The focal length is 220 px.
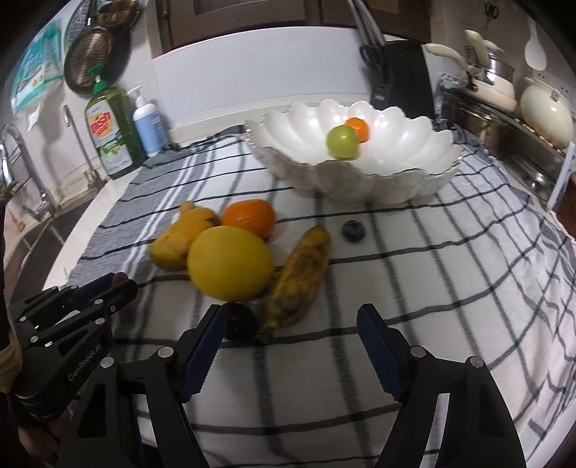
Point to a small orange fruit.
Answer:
(358, 129)

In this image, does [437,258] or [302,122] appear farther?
[302,122]

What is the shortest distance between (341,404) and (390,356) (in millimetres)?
70

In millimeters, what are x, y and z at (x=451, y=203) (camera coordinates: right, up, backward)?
(206, 57, -227)

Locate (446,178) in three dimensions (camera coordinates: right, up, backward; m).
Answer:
(0.150, 0.066, -0.169)

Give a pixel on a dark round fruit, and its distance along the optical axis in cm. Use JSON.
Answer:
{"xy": [240, 320], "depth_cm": 13.4}

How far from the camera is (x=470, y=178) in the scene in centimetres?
27.0

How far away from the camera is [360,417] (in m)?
0.101

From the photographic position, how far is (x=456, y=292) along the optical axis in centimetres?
14.8

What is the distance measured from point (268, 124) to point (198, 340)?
0.316 metres

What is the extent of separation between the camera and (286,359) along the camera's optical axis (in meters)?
0.133

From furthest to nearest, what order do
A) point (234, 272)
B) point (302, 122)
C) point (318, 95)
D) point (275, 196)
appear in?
point (318, 95), point (302, 122), point (275, 196), point (234, 272)

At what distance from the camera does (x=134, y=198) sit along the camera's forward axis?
0.296m

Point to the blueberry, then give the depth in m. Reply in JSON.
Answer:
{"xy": [354, 230], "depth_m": 0.189}

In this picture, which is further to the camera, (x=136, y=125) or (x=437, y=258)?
(x=136, y=125)

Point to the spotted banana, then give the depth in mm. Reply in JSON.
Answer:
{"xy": [299, 277], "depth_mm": 147}

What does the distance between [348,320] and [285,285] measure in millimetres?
52

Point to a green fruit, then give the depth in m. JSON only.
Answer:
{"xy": [343, 141], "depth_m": 0.266}

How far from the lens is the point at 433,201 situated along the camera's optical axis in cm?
23.0

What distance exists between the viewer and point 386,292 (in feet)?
0.521

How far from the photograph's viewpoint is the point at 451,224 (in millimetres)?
202

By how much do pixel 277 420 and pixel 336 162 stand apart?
0.592 feet
